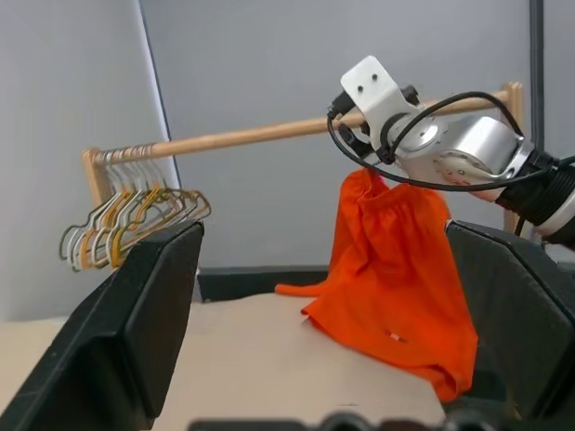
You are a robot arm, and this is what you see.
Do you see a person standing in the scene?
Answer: No, nobody is visible.
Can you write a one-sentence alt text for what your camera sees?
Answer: A robot arm reaches in beside a bright orange cloth under a wooden rail with hangers bunched at one end.
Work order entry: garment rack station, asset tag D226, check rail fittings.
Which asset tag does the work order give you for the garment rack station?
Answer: D226
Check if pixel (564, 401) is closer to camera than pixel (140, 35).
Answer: Yes
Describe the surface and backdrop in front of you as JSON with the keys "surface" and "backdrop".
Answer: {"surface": "pale beige tabletop", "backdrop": "plain grey panels"}
